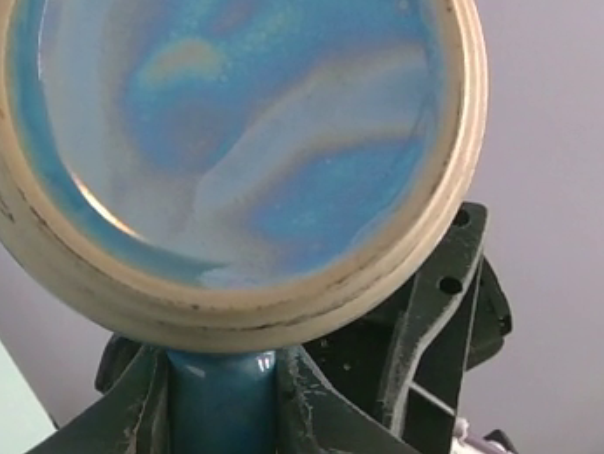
estimated depth of the point at column 163, row 320:
10 centimetres
the point at column 65, row 6 distance to camera:
10 centimetres
camera proximity the point at column 164, row 116 vs the point at column 437, row 332:
The point at column 164, row 116
distance from camera to the point at column 102, row 42:
10 centimetres
camera-to-point at column 388, row 20 distance:
11 centimetres
distance camera to the point at column 313, row 416:
10 centimetres
